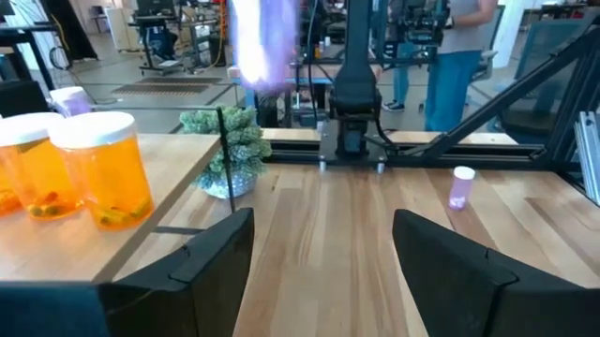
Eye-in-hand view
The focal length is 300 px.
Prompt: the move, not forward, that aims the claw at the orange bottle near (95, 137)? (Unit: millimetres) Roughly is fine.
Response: left by 130 mm, up by 14 mm

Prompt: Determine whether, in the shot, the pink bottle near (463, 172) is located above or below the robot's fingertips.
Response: above

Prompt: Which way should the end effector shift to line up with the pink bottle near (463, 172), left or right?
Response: right

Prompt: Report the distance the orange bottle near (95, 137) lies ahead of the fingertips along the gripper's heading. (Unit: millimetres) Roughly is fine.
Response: 74 mm

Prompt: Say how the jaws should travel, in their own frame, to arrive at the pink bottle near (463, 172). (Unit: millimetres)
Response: right by 220 mm, down by 94 mm, forward by 310 mm

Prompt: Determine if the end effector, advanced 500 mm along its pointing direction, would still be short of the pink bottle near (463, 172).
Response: no

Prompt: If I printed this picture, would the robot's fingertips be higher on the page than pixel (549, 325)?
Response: yes

